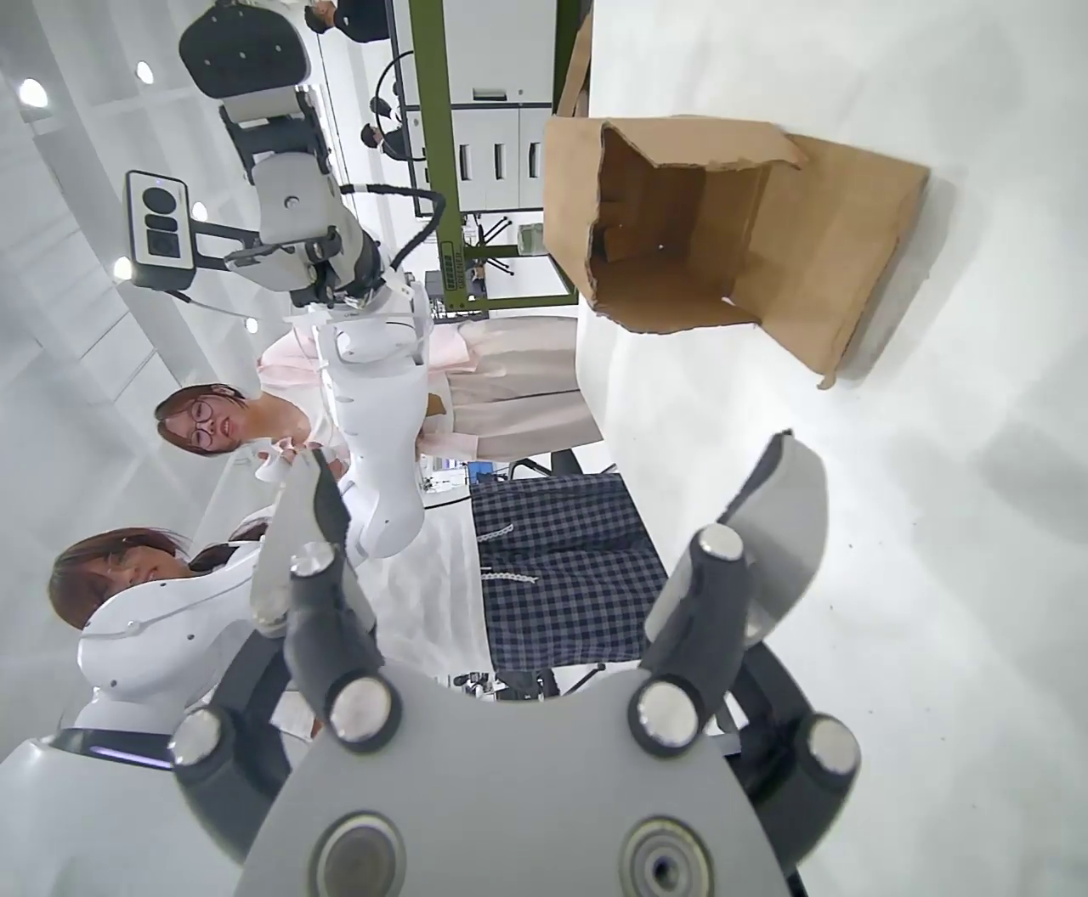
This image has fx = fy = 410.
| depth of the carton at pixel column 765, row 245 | 0.185 m |
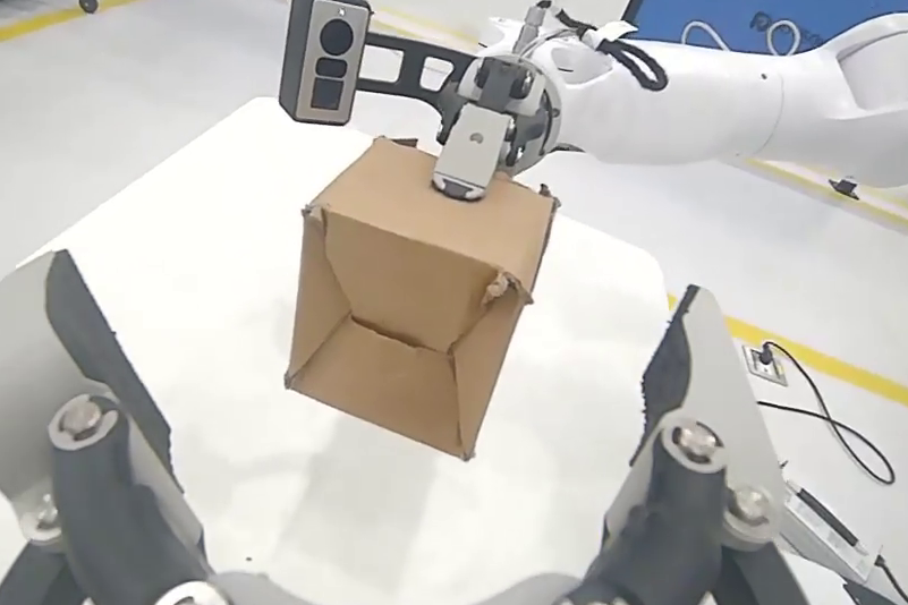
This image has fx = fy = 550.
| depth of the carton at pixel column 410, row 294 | 0.180 m |
